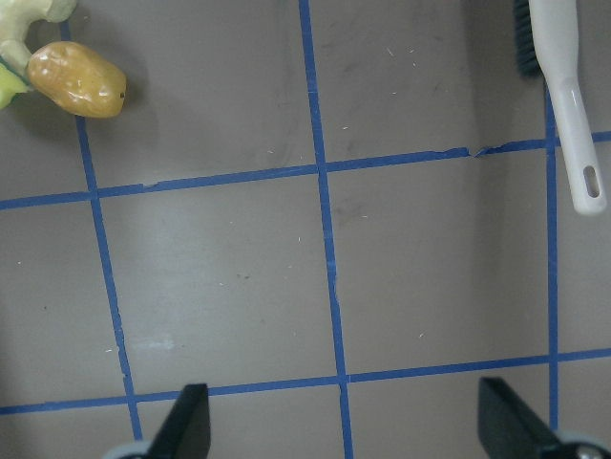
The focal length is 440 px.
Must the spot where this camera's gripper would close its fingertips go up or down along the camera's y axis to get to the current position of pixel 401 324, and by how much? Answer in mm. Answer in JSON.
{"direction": "down", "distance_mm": 46}

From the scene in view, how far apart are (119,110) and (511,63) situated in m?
0.387

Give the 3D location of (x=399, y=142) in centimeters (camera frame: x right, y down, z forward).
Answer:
(9.6, -9.2, 45.6)

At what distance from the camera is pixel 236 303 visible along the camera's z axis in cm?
49.0

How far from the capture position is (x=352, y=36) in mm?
439

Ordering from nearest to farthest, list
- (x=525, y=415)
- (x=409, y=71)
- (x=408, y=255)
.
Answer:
(x=525, y=415) → (x=409, y=71) → (x=408, y=255)

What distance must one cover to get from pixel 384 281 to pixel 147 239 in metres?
0.261

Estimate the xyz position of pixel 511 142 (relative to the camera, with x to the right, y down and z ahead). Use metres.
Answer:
(0.210, -0.091, 0.454)

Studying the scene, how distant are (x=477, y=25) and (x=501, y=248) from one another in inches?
8.97

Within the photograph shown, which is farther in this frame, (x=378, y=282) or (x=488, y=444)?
(x=378, y=282)

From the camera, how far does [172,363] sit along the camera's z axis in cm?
50.5

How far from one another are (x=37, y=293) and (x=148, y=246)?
0.455ft

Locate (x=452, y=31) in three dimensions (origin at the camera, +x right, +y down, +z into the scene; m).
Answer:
(0.143, -0.197, 0.436)

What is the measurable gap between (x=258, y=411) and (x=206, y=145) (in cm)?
30.7

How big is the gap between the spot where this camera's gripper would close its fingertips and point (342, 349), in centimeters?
34.8

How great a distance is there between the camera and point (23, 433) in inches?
20.68

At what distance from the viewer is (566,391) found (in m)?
0.505

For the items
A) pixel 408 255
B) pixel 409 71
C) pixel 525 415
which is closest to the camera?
pixel 525 415

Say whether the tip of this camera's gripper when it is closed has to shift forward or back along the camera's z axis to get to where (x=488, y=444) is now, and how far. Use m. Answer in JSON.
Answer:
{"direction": "back", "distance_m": 0.023}

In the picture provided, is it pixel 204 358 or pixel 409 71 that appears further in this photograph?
pixel 204 358

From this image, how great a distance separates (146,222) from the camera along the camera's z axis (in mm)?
475

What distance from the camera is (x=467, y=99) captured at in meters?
0.448

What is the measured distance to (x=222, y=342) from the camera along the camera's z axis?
0.499 meters

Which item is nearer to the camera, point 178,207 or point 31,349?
point 178,207

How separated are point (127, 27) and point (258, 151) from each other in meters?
0.177

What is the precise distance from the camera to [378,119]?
0.453 meters

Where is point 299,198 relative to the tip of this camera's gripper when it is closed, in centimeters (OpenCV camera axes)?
(-2.0, -9.2, 30.8)
